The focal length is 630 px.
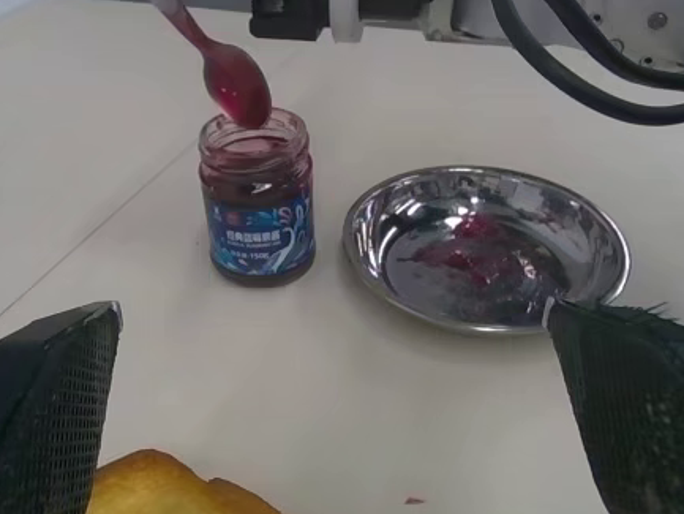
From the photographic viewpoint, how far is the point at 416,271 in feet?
1.076

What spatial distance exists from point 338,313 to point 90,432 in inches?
9.10

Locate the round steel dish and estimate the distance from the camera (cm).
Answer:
(569,222), 34.0 cm

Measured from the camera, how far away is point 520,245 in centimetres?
34.2

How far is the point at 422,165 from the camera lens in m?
0.427

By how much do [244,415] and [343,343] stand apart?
6.0 cm

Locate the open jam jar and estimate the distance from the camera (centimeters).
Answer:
[256,200], 28.7 centimeters

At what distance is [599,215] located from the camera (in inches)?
13.05

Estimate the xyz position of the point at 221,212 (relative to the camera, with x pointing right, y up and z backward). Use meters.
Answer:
(-0.057, 0.021, -0.295)

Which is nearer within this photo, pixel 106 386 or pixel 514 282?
pixel 106 386

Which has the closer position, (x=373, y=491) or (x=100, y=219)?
(x=373, y=491)

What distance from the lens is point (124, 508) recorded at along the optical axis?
0.670 ft

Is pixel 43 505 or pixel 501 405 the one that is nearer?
pixel 43 505

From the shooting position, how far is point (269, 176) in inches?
11.16

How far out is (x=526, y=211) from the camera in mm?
353

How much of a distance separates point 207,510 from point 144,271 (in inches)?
6.69

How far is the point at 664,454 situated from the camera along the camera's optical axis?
7.5 cm

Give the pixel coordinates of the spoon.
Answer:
(207, 41)

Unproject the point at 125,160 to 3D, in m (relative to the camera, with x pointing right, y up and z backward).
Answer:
(-0.155, 0.069, -0.438)

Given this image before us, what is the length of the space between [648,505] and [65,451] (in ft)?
0.233
